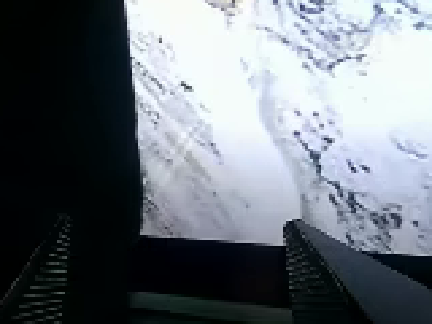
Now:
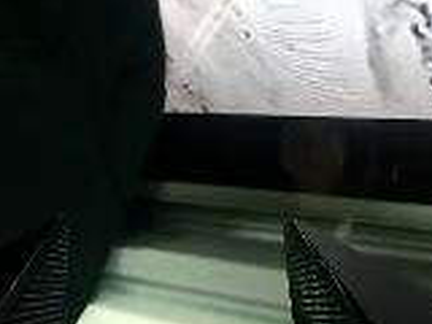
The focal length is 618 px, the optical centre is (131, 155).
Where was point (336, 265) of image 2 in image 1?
on the gripper
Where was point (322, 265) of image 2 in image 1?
on the gripper
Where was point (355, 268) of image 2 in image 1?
on the gripper
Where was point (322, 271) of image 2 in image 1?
on the gripper
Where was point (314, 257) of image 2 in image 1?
on the gripper
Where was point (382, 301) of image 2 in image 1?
on the gripper
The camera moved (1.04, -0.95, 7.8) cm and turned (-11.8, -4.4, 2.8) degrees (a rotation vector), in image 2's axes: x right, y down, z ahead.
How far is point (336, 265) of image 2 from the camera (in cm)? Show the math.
In image 1: it moves with the camera, so can't triangulate
Depth by eye: about 14.2 cm
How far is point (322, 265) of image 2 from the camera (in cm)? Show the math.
In image 1: it moves with the camera, so can't triangulate
Depth by eye: about 14.1 cm
